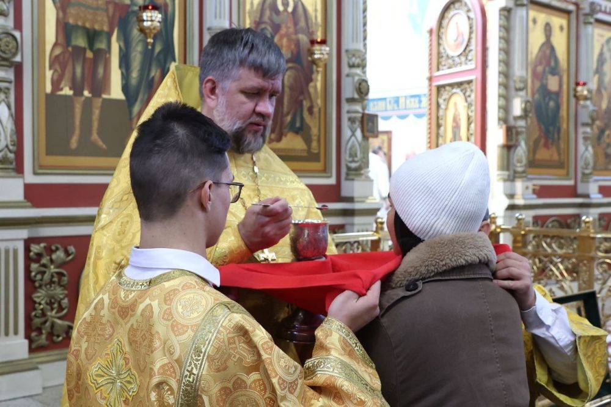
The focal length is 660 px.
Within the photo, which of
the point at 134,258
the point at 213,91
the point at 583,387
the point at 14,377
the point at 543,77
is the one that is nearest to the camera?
the point at 134,258

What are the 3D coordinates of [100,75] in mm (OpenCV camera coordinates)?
(-1644, -1027, 5266)

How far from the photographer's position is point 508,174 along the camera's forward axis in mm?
9352

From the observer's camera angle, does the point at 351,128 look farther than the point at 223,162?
Yes

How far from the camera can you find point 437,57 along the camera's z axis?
10297mm

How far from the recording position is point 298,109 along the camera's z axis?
6.84m

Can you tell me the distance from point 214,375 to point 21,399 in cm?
390

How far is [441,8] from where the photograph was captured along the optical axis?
10.2 metres

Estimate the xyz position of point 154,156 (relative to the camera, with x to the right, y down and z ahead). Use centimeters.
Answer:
(-34, -11, 150)

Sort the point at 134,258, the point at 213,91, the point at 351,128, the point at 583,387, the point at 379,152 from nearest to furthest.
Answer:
the point at 134,258, the point at 583,387, the point at 213,91, the point at 351,128, the point at 379,152

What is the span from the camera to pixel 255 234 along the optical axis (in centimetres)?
212

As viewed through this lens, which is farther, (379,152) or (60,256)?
(379,152)

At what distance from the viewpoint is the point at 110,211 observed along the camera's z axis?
243 centimetres

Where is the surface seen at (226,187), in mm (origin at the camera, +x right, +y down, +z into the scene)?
(-189, -39, 1564)

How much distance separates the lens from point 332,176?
7.10 m

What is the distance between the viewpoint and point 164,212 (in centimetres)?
150

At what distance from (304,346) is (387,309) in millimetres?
635

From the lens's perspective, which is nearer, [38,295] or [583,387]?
[583,387]

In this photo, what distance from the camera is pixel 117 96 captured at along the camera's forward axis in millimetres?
5355

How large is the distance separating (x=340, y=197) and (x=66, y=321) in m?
3.20

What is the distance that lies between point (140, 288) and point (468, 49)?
9.09 metres

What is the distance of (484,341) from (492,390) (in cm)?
11

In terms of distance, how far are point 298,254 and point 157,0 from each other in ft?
13.6
